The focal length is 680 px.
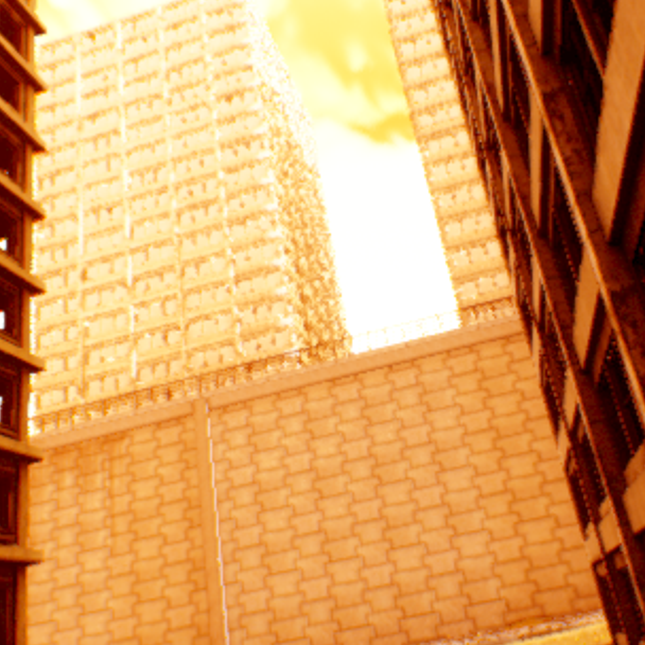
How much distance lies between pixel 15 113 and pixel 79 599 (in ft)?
108

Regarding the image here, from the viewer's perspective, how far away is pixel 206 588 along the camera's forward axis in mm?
43538

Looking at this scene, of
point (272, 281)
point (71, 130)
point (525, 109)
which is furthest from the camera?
point (71, 130)

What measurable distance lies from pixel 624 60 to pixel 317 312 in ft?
213

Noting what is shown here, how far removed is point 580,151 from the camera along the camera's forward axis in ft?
27.8

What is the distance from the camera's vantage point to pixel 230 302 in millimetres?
62263

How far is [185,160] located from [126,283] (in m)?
13.9

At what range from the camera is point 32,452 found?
21501 millimetres

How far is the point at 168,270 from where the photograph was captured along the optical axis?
65.7 meters

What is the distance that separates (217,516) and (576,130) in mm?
40869

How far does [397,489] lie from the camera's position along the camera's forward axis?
4232 centimetres

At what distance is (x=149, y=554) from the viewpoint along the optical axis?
45596 millimetres

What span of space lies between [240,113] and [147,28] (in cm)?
1811

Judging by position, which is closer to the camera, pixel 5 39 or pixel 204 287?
pixel 5 39

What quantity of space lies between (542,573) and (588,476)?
2528cm

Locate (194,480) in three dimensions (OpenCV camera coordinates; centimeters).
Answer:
(-854, 1084, 4665)

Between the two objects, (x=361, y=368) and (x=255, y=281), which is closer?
(x=361, y=368)

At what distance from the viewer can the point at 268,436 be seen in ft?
152

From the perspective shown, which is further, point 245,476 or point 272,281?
point 272,281

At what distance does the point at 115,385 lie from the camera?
62.6 metres

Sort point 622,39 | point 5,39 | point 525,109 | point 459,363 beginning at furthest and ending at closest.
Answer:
point 459,363
point 5,39
point 525,109
point 622,39

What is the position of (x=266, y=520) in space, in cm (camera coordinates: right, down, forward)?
(-351, 1299, 4410)

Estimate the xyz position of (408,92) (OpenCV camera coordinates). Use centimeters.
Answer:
(847, -2189, 6557)
